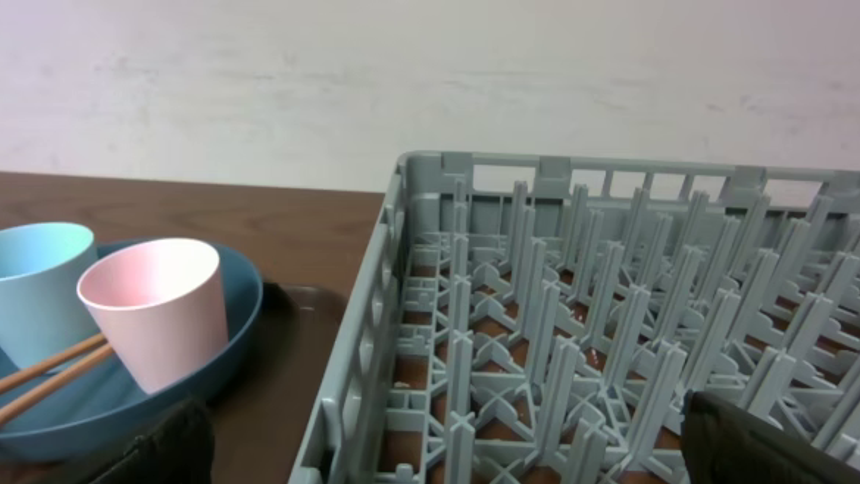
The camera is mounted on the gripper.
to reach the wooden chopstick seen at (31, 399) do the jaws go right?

Nope.

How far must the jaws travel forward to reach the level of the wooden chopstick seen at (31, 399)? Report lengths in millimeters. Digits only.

122

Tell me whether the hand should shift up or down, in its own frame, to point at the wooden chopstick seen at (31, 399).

down

